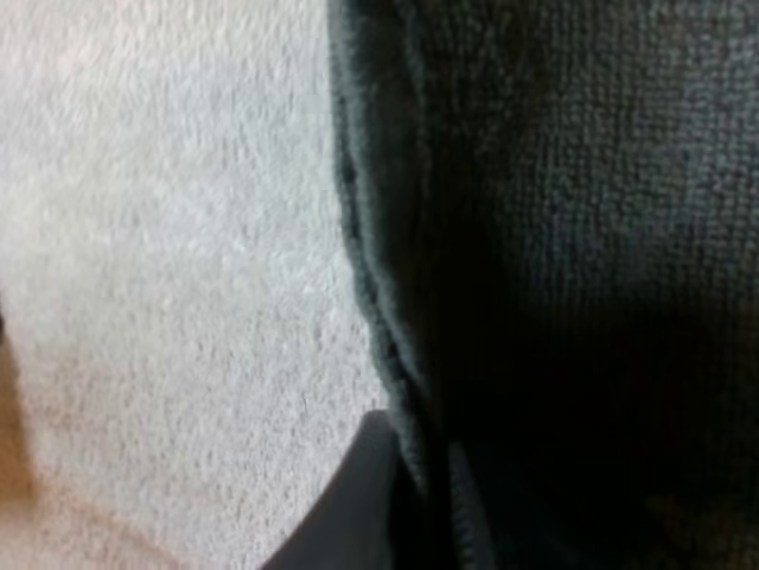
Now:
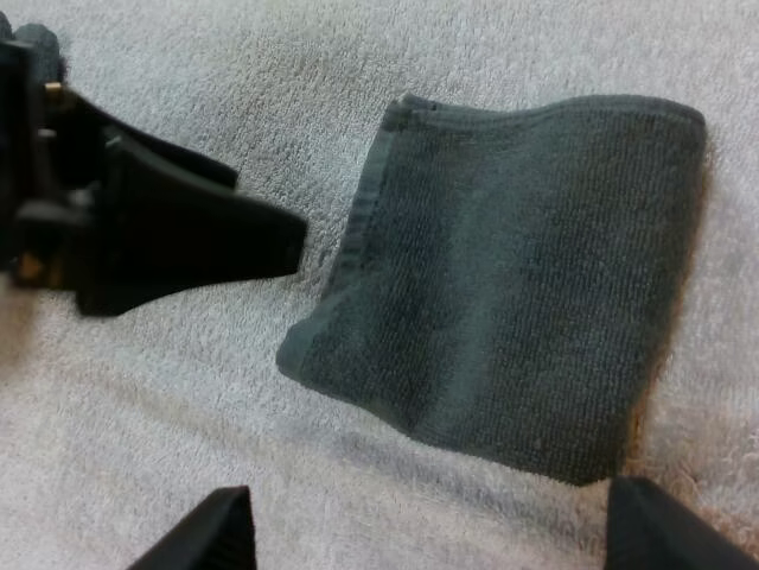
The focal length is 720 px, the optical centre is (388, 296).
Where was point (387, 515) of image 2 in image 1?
out of view
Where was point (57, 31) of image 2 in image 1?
out of view
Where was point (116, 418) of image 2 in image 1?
out of view
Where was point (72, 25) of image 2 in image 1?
out of view
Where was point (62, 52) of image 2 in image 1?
out of view
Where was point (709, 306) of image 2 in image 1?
out of view
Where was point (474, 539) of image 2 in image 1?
out of view
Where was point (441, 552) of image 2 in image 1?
out of view
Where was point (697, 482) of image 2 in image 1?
out of view
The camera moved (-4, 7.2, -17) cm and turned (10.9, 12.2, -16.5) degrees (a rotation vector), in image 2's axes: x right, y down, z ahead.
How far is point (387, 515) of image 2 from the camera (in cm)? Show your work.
Same point in image 1: out of view, so can't triangulate
Depth by eye ≈ 31.2 cm
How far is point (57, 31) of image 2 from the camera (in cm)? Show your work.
Same point in image 1: out of view, so can't triangulate
Depth by eye ≈ 48.0 cm
